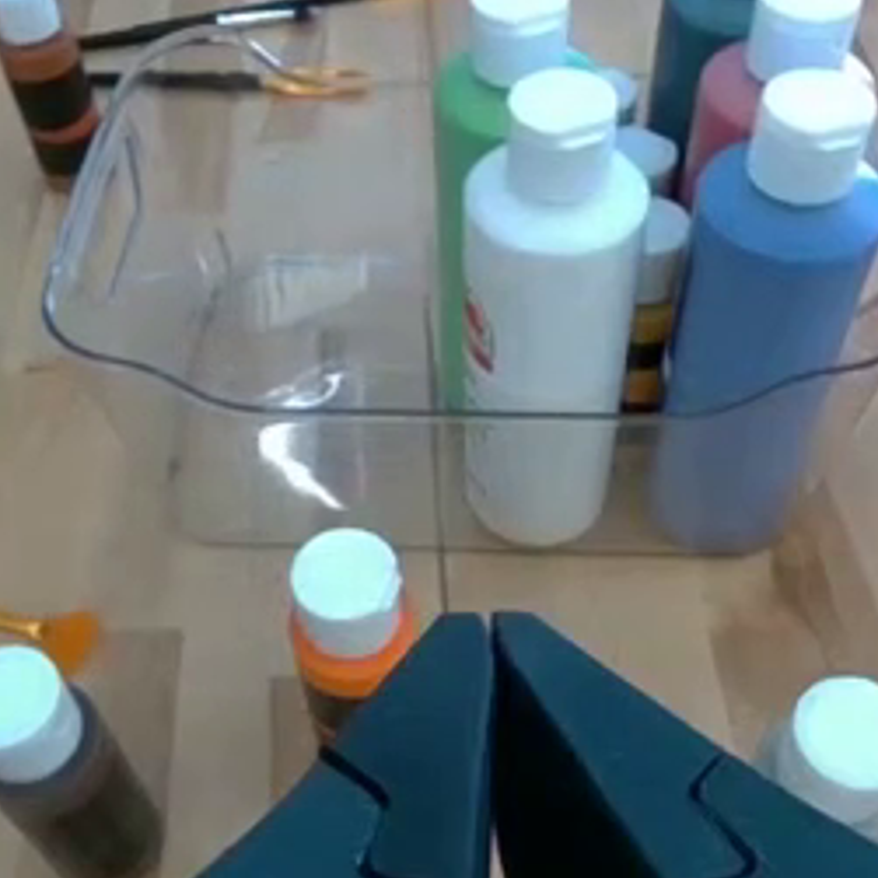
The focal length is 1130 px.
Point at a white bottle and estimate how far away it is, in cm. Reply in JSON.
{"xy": [557, 190], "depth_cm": 28.0}
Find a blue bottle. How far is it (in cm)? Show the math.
Position in the image: (792, 204)
Opposite edges: (688, 282), (843, 337)
Size in the image = sqrt((843 - 688)^2 + (337 - 282)^2) = 164 px
Real size ≈ 4.3 cm
Depth = focal length * real size / size in the image = 1130 * 4.3 / 164 = 29.6 cm
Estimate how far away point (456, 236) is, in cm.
34.8
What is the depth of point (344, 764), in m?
0.073
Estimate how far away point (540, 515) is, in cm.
37.6
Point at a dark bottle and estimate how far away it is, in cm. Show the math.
Position in the image: (50, 767)
Opposite edges: (8, 817), (102, 728)
Size in the image = sqrt((102 - 8)^2 + (817 - 728)^2) = 129 px
Real size ≈ 3.0 cm
Depth = focal length * real size / size in the image = 1130 * 3.0 / 129 = 26.3 cm
